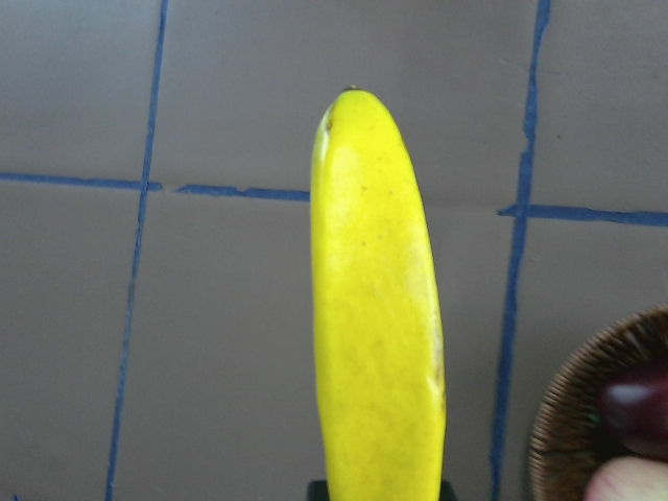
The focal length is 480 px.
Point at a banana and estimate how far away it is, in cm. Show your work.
Pixel: (377, 312)
Edge pixels: (313, 298), (436, 292)
Span in pixels = √((436 − 313)² + (298 − 292)²) = 123 px
Actual span ≈ 3.4 cm
Distance = focal length × actual span / span in pixels = 480 × 3.4 / 123 = 13.3 cm
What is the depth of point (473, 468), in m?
0.380
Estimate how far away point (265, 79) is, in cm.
48.3
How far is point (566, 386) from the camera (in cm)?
32.1
